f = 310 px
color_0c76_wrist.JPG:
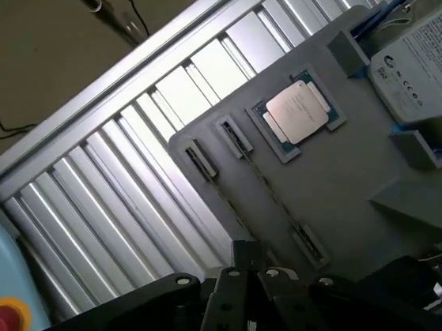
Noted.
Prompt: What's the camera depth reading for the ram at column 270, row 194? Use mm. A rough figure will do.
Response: 270

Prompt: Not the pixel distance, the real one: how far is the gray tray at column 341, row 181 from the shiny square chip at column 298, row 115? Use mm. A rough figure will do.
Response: 70

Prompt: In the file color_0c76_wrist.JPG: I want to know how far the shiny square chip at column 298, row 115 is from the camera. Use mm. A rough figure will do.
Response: 253

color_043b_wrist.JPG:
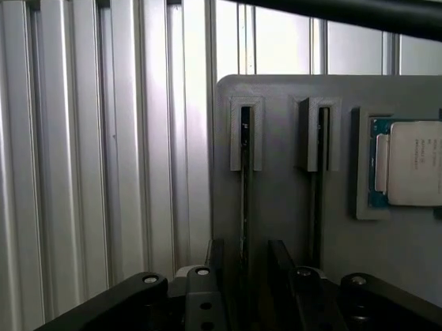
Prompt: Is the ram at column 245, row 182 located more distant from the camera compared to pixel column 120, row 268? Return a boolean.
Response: false

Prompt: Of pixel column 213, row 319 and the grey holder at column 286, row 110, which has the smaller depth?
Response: pixel column 213, row 319

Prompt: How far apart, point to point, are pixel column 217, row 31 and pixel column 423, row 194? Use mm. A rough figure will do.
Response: 138

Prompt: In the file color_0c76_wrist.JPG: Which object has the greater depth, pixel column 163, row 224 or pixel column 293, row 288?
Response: pixel column 163, row 224

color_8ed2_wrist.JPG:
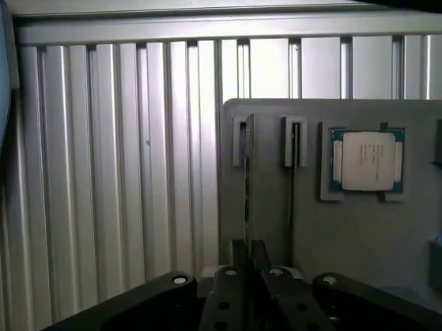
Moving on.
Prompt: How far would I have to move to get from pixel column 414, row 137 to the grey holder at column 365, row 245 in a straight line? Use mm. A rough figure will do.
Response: 90

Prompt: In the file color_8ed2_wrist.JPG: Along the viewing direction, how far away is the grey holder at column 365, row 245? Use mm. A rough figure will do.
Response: 238

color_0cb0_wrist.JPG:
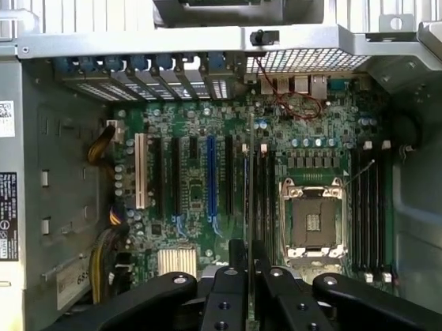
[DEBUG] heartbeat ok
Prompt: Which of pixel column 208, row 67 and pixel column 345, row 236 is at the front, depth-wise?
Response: pixel column 208, row 67

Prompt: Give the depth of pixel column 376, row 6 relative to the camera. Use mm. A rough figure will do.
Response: 371

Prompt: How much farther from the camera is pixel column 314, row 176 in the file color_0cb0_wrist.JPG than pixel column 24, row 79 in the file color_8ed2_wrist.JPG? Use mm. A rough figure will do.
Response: 112

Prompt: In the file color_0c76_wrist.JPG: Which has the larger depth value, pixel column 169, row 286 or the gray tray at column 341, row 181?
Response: gray tray at column 341, row 181

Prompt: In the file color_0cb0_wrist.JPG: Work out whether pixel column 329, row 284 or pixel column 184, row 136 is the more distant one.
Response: pixel column 184, row 136

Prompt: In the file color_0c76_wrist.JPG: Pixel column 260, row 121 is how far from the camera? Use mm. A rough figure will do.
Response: 258

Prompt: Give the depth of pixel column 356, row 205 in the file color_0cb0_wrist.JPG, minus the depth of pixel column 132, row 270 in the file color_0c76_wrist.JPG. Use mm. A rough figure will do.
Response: 67

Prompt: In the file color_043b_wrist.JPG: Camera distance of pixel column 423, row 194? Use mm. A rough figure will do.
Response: 153

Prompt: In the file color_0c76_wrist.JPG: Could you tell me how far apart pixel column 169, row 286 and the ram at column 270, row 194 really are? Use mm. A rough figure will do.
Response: 181

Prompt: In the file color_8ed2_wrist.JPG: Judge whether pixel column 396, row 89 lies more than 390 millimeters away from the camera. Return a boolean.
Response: false

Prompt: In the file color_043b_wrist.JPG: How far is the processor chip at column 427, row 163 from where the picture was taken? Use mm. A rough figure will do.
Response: 152

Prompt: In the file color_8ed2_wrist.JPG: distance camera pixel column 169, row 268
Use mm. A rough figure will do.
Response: 253

